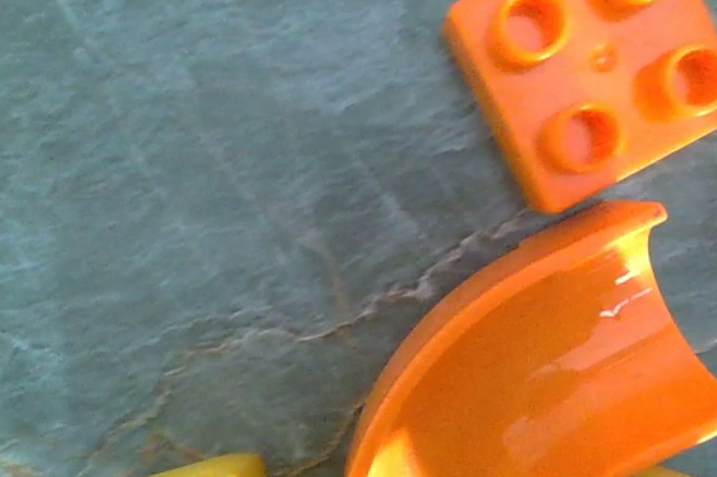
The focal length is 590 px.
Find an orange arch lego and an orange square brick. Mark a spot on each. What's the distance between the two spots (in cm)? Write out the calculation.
Orange arch lego: at (551, 380), depth ≈ 8.1 cm
Orange square brick: at (595, 59), depth ≈ 7.8 cm
Difference in the image plane ≈ 4.4 cm
Depth difference = 8.1 - 7.8 = 0.3 cm
Total distance = √(difference in the image plane² + depth difference²) = √(4.4² + 0.3²) = 4.4 cm
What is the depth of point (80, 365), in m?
0.091
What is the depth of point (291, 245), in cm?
9.0
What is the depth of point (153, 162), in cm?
8.7
